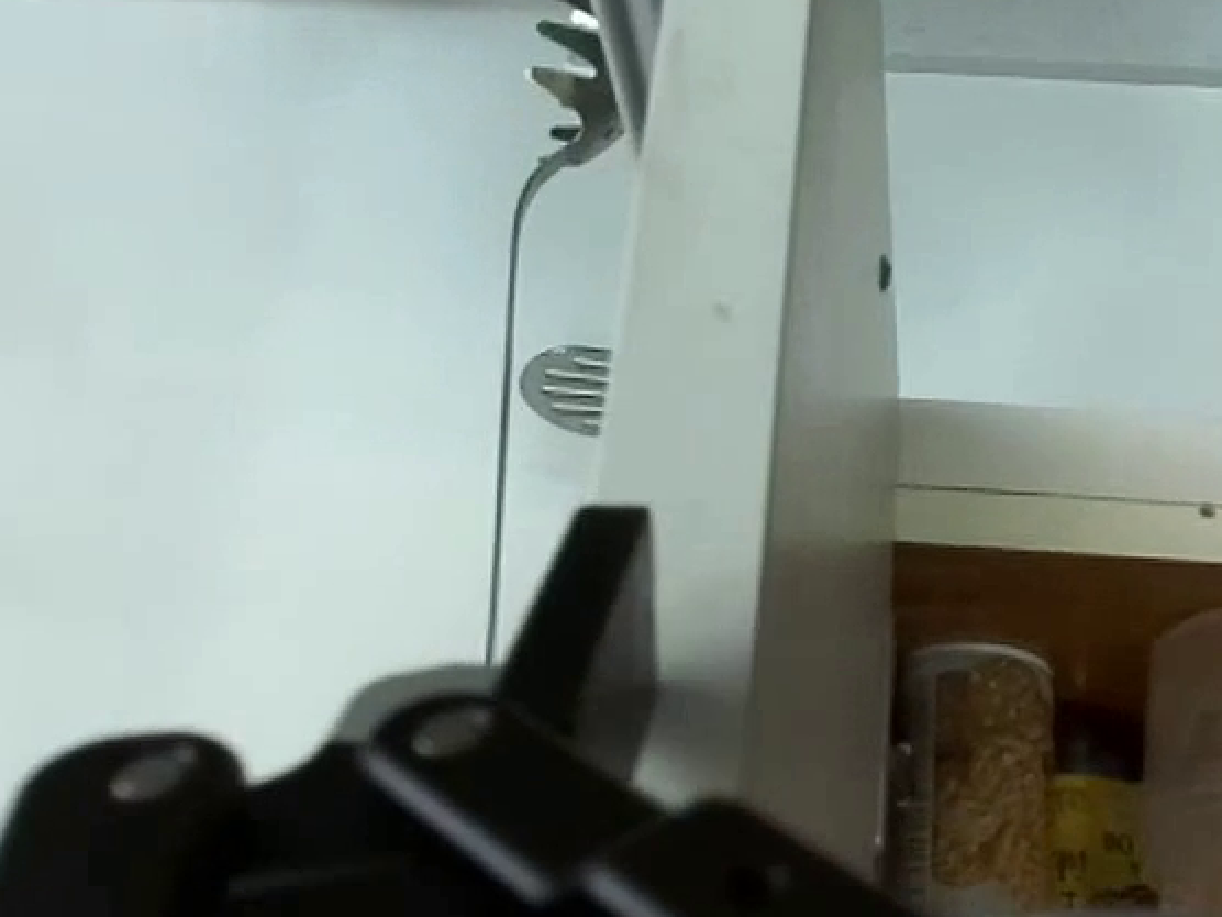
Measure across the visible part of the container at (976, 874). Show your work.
Actual span ≈ 4.7 cm
Edges: (913, 784), (1049, 782)
Span in the image = √((1049 − 913)² + (784 − 782)²) = 136 px
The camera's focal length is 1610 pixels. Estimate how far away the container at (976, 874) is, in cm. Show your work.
Depth = focal length × actual span ÷ span in the image = 1610 × 4.7 ÷ 136 = 55.6 cm
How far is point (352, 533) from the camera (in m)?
0.819
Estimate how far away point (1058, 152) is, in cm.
94.7
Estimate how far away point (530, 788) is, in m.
0.107
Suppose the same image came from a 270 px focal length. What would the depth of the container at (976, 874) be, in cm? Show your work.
Depth = focal length × actual span ÷ span in the image = 270 × 4.7 ÷ 136 = 9.3 cm
